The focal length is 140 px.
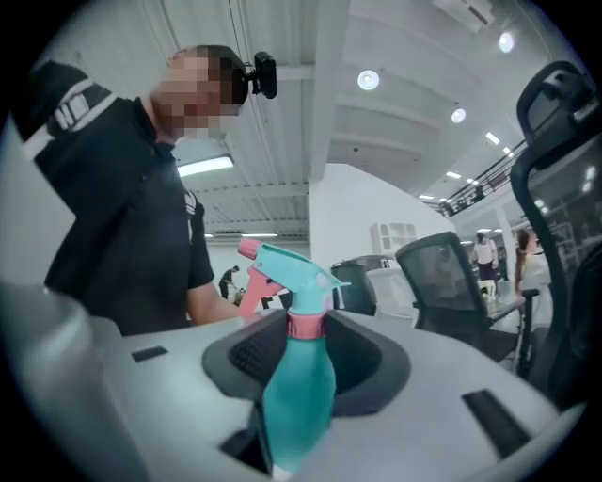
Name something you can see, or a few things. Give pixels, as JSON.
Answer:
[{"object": "spray bottle", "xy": [299, 396]}]

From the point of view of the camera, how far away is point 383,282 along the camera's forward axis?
3.478 ft

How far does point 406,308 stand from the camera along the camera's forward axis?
0.817 metres

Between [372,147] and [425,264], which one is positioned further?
[372,147]

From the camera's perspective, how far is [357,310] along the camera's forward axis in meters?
1.244

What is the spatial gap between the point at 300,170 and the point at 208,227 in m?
4.026

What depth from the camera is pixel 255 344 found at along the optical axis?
0.219 ft

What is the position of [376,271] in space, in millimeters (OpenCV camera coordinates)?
(552, 247, 1046)

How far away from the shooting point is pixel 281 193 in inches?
102.59

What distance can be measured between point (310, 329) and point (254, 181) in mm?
2854

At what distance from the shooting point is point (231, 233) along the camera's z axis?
4.885m

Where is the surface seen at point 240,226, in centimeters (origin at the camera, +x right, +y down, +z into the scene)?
(-217.4, -45.6, 437.2)

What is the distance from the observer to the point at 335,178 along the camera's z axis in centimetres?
302.1

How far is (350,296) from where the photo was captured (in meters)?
1.341

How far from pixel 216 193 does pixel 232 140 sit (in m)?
1.536

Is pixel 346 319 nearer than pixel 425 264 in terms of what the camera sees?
Yes

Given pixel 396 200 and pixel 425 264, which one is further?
pixel 396 200

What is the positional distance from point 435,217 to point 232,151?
14.289 ft
